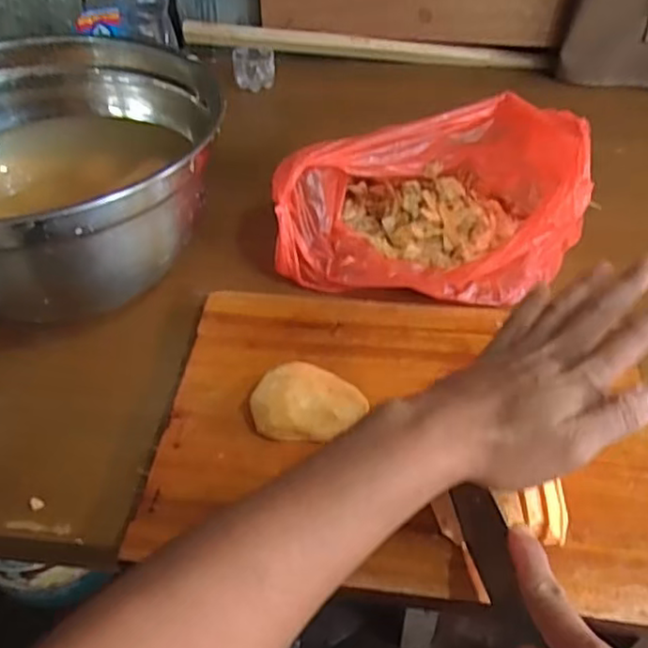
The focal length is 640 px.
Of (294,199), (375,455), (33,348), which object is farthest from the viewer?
(294,199)

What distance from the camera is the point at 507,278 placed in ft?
1.938

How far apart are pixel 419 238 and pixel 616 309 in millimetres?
237

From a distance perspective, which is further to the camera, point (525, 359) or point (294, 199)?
point (294, 199)

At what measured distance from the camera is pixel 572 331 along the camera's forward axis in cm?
39.3

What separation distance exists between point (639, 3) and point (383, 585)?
0.849 m

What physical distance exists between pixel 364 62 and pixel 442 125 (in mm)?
420

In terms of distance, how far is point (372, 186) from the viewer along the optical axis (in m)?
0.670

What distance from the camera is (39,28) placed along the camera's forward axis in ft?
3.703

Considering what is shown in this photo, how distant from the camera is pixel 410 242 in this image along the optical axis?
59.5 centimetres

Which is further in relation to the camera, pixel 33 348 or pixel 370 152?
pixel 370 152

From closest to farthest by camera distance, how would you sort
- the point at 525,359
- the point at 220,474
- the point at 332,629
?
the point at 525,359 < the point at 220,474 < the point at 332,629

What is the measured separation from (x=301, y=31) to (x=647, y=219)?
1.884ft

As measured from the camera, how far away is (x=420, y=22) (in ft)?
3.090

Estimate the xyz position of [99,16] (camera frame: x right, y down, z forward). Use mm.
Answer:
(-323, -441, 925)

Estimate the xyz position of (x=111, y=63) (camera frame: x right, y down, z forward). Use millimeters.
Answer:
(-183, -224, 554)

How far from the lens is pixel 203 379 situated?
0.500m

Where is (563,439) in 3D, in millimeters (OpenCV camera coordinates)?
(125, 61, 336)

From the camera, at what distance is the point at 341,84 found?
948 millimetres

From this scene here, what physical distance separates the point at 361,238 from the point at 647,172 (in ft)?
1.277

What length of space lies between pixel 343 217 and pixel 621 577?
1.260 ft

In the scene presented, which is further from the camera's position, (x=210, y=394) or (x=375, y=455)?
(x=210, y=394)

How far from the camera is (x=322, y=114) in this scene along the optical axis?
920mm
